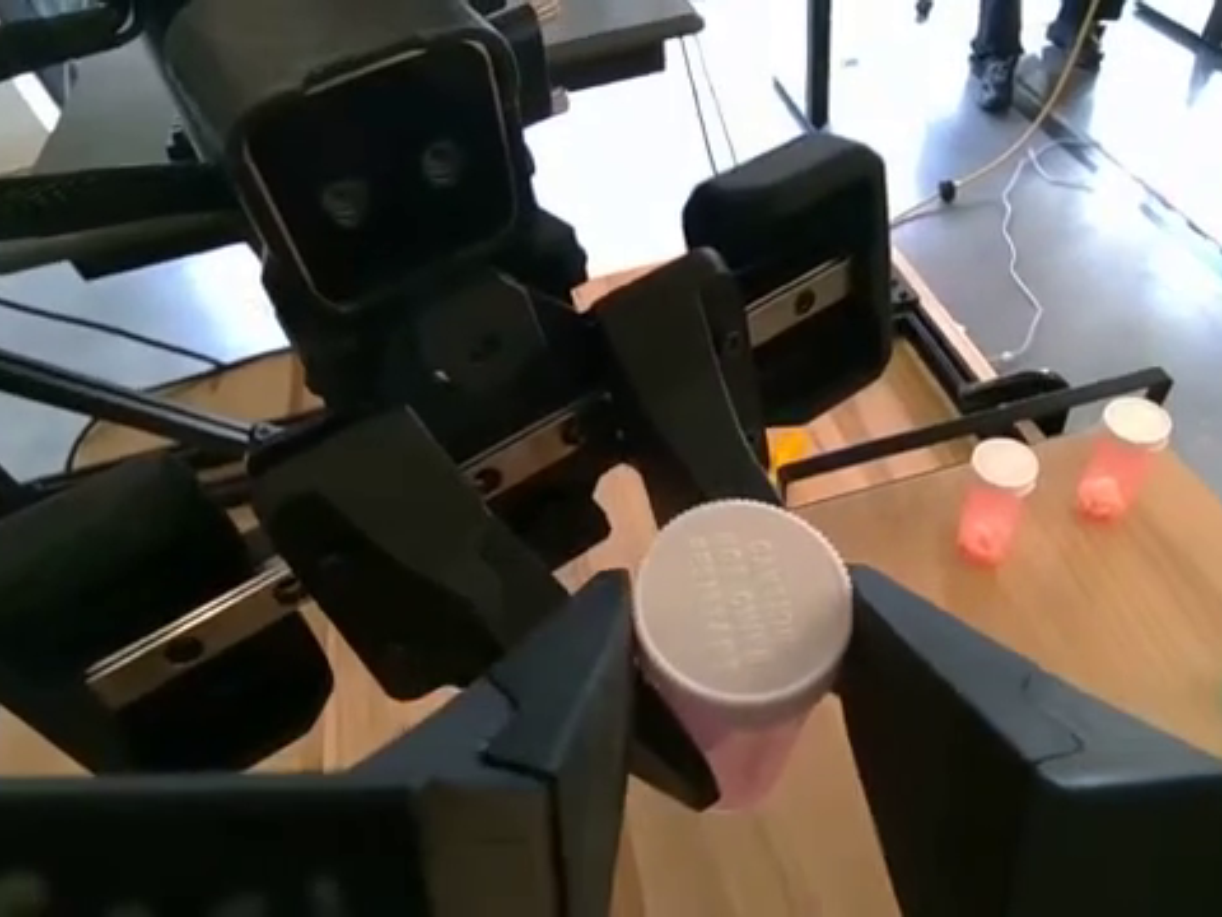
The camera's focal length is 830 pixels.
Operator: Based on this photo, what's the distance between the white cap at (742,594) and the pink bottle at (1134,436)? Reply in plain English.
Robot: Close to 31.1 centimeters.
Operator: Give your best guess for how wide the white cap at (742,594) is. Reply in plain English.
Robot: That'd be about 2.5 centimeters.
Operator: Which one is more distant from the lens: the pink bottle at (1134,436) or the white cap at (742,594)? Reply in plain English.
Robot: That's the pink bottle.
